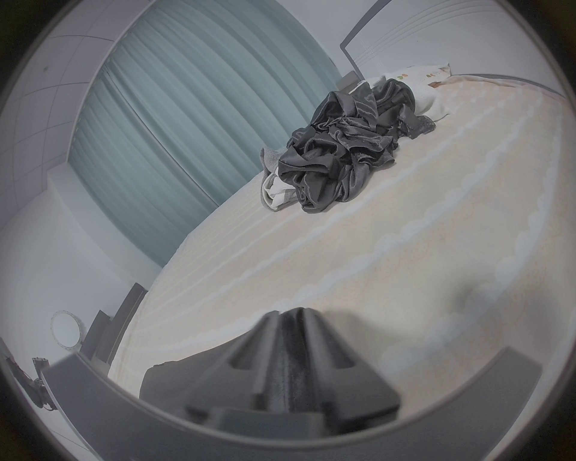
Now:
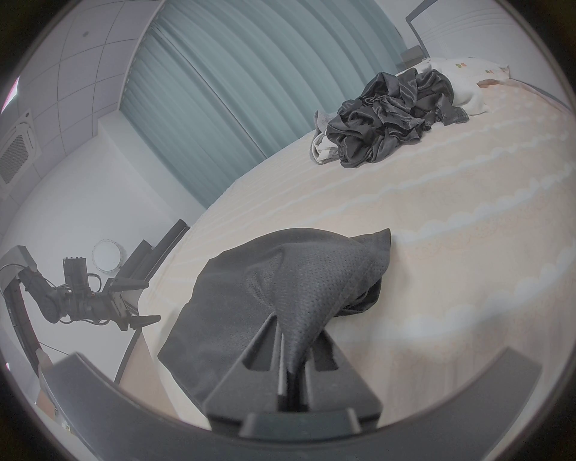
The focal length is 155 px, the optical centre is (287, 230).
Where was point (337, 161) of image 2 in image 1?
[297, 205]
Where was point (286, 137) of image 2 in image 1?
[235, 182]
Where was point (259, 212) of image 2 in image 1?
[210, 286]
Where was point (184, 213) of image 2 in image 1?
[139, 276]
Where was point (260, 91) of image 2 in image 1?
[204, 138]
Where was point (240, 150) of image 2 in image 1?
[189, 200]
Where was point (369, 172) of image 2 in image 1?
[346, 217]
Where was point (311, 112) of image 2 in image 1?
[256, 153]
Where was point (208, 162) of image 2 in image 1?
[158, 217]
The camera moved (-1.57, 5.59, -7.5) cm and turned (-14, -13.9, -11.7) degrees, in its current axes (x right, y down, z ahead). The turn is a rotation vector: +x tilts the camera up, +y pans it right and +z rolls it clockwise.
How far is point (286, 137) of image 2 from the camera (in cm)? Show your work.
Match in image 1: (235, 182)
Lens distortion: too large to triangulate
Depth ~ 141.1 cm
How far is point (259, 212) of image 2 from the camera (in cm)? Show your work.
Match in image 1: (210, 286)
Lens distortion: too large to triangulate
Depth ~ 38.7 cm
